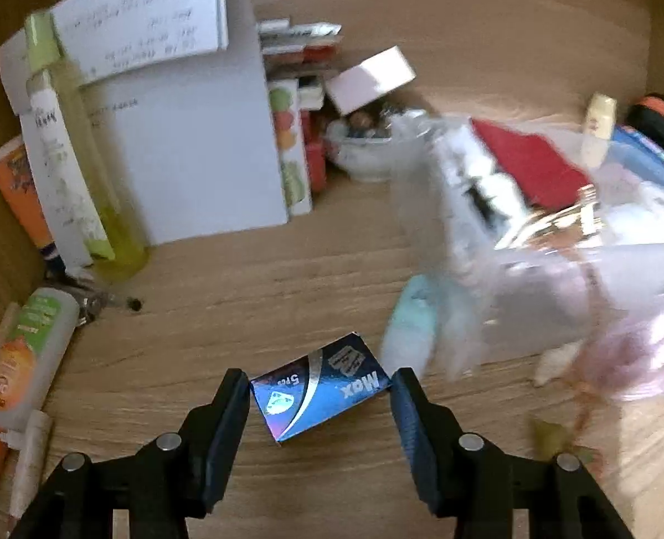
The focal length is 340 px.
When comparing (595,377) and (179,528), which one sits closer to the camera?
(179,528)

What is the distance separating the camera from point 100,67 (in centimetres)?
15.0

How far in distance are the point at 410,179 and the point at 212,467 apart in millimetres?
192

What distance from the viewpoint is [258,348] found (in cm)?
17.8

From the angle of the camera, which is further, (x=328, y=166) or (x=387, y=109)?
(x=328, y=166)

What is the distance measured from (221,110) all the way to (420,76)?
227mm

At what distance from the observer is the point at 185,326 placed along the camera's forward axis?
0.633 ft

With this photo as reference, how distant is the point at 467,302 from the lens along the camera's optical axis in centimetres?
13.0

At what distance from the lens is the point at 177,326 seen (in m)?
0.193

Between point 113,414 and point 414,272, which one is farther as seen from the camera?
point 414,272

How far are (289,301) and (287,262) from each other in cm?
3.8

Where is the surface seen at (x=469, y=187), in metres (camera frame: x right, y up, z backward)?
(0.062, 0.038, -0.142)

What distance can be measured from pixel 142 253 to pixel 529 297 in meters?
0.264

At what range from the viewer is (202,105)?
201 millimetres

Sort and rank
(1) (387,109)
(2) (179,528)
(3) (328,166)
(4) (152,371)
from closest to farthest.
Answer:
(2) (179,528)
(4) (152,371)
(1) (387,109)
(3) (328,166)

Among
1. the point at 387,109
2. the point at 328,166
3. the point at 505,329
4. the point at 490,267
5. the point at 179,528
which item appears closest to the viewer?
the point at 179,528

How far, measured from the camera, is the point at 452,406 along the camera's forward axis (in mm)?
143

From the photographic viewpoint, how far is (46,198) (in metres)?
0.204

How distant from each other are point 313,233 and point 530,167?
0.537 feet

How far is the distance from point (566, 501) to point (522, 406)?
101mm

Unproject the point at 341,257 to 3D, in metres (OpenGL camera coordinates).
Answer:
(0.007, 0.008, -0.232)

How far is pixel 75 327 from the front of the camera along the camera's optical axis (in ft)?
0.618

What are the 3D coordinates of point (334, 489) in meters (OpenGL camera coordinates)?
(0.002, -0.090, -0.118)
